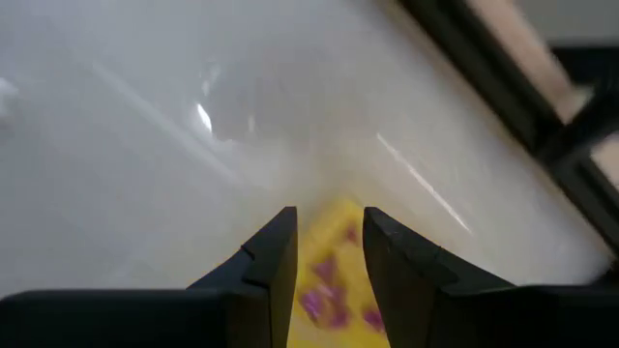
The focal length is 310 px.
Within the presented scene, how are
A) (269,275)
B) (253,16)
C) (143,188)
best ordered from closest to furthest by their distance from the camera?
(269,275) < (253,16) < (143,188)

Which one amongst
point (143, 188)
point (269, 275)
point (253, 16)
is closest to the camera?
point (269, 275)

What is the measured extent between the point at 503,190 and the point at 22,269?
320 millimetres

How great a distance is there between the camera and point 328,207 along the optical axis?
20.2cm

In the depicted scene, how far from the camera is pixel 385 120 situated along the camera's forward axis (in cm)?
18.5

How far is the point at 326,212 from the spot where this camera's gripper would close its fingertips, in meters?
0.094

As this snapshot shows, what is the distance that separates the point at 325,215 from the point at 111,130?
13.5cm

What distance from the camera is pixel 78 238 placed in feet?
0.656

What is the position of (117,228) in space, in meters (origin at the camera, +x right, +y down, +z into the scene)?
(-0.120, 0.034, 0.199)

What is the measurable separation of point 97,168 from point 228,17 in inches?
4.56

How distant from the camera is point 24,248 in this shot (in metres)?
0.200

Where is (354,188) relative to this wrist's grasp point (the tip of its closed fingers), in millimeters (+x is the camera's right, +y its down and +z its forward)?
(20, -10, 90)

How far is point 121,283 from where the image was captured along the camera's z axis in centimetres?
21.4

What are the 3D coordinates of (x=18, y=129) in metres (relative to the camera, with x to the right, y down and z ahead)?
(-0.160, -0.025, 0.174)

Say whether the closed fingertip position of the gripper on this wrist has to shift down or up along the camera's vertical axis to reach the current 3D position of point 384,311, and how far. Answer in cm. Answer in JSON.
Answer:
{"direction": "down", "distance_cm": 2.0}

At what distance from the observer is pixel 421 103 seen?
183 millimetres

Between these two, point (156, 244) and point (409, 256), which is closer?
point (409, 256)

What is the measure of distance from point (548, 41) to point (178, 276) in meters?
0.276

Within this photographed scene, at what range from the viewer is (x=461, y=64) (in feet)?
0.570

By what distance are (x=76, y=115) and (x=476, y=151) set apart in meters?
0.235

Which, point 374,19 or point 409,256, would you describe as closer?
point 409,256

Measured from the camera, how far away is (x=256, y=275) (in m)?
0.063

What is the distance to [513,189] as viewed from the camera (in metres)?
0.207

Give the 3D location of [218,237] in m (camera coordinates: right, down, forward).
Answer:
(-0.057, 0.041, 0.206)

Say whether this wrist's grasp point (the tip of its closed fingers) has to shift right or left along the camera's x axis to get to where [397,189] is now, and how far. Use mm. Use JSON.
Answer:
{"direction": "right", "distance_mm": 47}

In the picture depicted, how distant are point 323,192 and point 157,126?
0.344 feet
